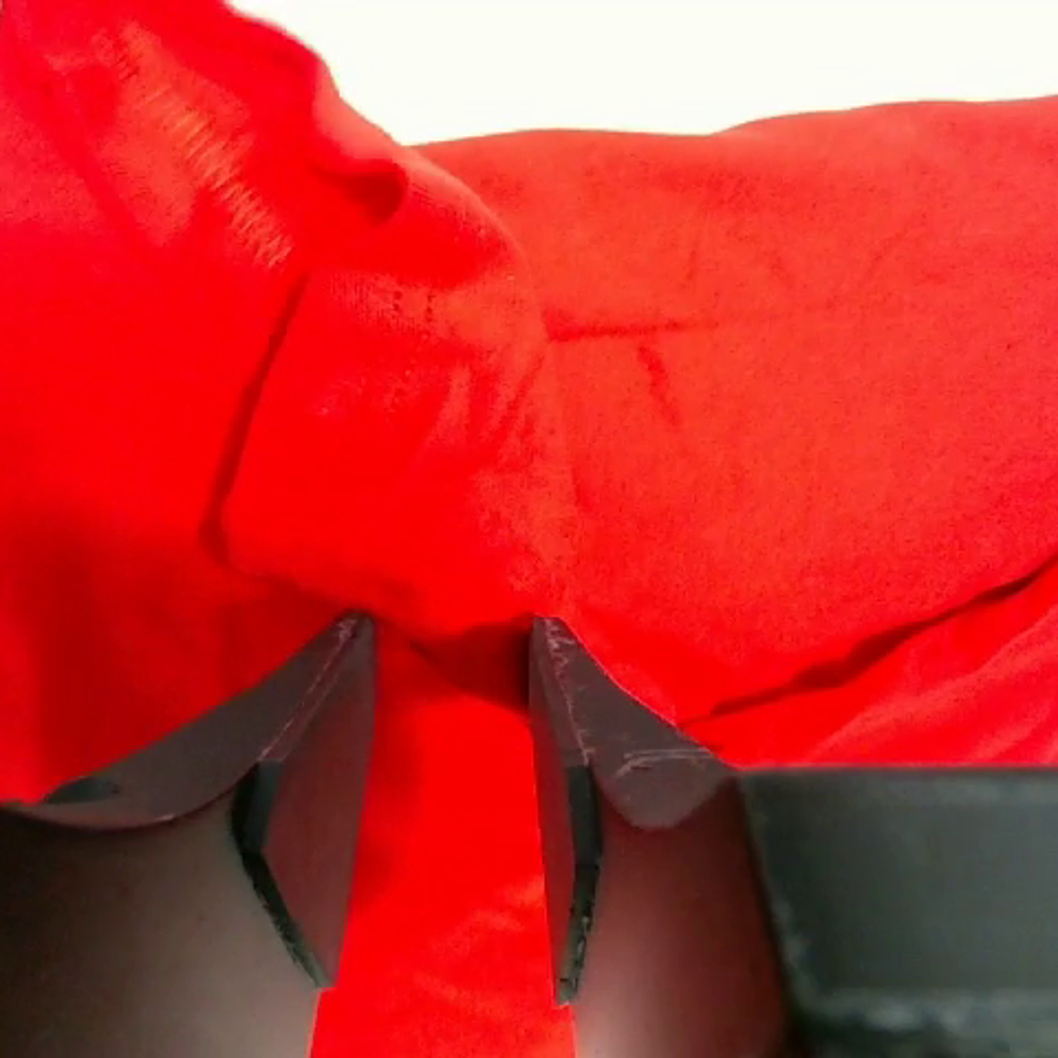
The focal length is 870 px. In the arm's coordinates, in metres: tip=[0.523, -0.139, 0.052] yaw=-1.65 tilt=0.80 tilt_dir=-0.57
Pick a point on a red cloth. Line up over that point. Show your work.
Red cloth: at (814, 406)
Where the gripper would land: (419, 612)
Gap right in the picture ≈ 0.108 m
Gap up in the picture ≈ 0.035 m
Picture right, in the arm's axes = (cos(yaw), sin(yaw)) = (cos(-1.65), sin(-1.65)) = (-0.079, -0.997)
Picture up, in the arm's axes = (-sin(yaw), cos(yaw)) = (0.997, -0.079)
Move = gap right · picture right + gap up · picture up = 0.108 · (-0.079, -0.997) + 0.035 · (0.997, -0.079) = (0.026, -0.110) m
New position = tip + move = (0.523, -0.139) + (0.026, -0.110) = (0.549, -0.249) m
Length of the move = √(0.026² + (-0.110)²) = 0.113 m
Lined up already (within 0.02 m)? 0.113 ≥ 0.02, so no
